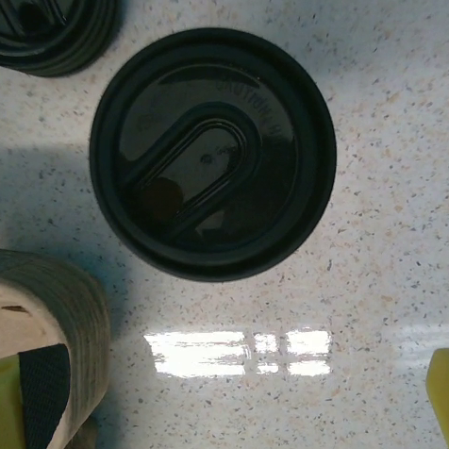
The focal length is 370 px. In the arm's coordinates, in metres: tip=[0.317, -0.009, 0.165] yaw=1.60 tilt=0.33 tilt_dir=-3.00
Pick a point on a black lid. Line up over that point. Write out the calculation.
Black lid: at (212, 145)
Going straight down, the gripper lands at: (251, 251)
Error right in the image: about -0.011 m
Error up in the image: about 0.058 m
Image right, in the arm's axes = (cos(yaw), sin(yaw)) = (cos(1.60), sin(1.60)) = (-0.029, 1.000)
Image up, in the arm's axes = (-sin(yaw), cos(yaw)) = (-1.000, -0.029)
Move = error right * image right + error up * image up = -0.011 * (-0.029, 1.000) + 0.058 * (-1.000, -0.029) = (-0.058, -0.013) m
Target = tip + move = (0.317, -0.009) + (-0.058, -0.013) = (0.259, -0.022) m
Length of the move = sqrt((-0.058)^2 + (-0.013)^2) = 0.059 m
Lined up before moving (within 0.02 m)? 0.059 >= 0.02, so no
